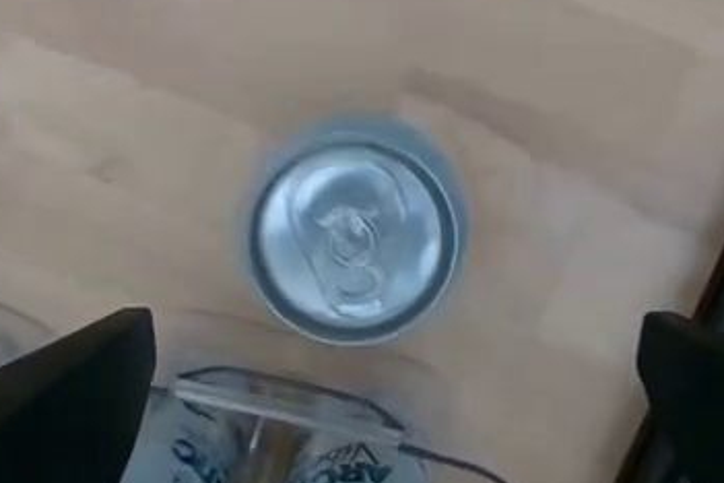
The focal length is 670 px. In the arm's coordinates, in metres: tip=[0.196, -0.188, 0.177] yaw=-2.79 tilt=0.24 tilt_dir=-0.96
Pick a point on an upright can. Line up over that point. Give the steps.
Upright can: pixel (357, 236)
Where the gripper would land: (396, 254)
Error right in the image ≈ -0.010 m
Error up in the image ≈ 0.005 m
Image right, in the arm's axes = (cos(yaw), sin(yaw)) = (cos(-2.79), sin(-2.79)) = (-0.939, -0.344)
Image up, in the arm's axes = (-sin(yaw), cos(yaw)) = (0.344, -0.939)
Move = error right * image right + error up * image up = -0.010 * (-0.939, -0.344) + 0.005 * (0.344, -0.939) = (0.011, -0.001) m
New position = tip + move = (0.196, -0.188) + (0.011, -0.001) = (0.207, -0.189) m
Length of the move = sqrt(0.011^2 + (-0.001)^2) = 0.011 m
Lined up already (within 0.02 m)? 0.011 < 0.02, so yes
